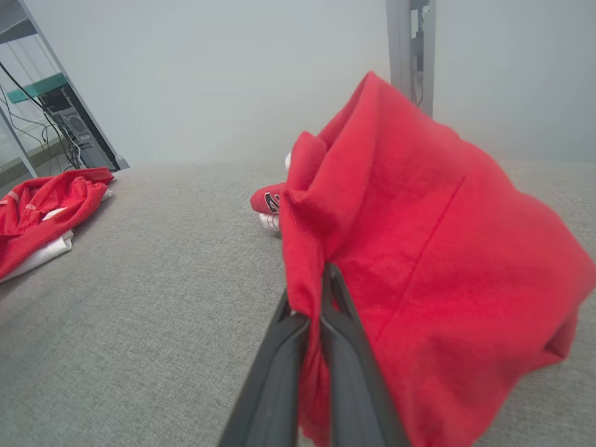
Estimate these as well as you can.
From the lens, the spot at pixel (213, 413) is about 15.0 centimeters away.
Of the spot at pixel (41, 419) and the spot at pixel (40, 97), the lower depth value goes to the spot at pixel (41, 419).
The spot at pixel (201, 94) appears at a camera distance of 76.5 centimeters.
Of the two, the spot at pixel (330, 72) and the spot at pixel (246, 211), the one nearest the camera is the spot at pixel (246, 211).
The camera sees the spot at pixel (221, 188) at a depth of 37.2 centimeters.
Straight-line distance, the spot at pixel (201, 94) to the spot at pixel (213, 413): 76.0 centimeters.
